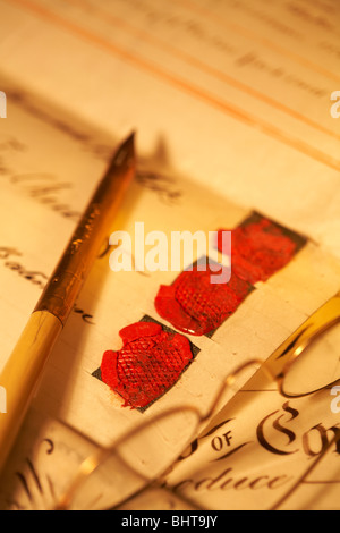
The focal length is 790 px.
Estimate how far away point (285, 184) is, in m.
0.184
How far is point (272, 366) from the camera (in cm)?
15.3
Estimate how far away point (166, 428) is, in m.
0.146
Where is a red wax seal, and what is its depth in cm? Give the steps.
Location: (200, 301)
Opposite edges: (156, 310), (251, 289)
Size in the image = sqrt((251 - 156)^2 + (310 - 289)^2) = 97 px
True size: about 2.0 cm
Depth = focal length * true size / size in the image = 790 * 2.0 / 97 = 16.3 cm
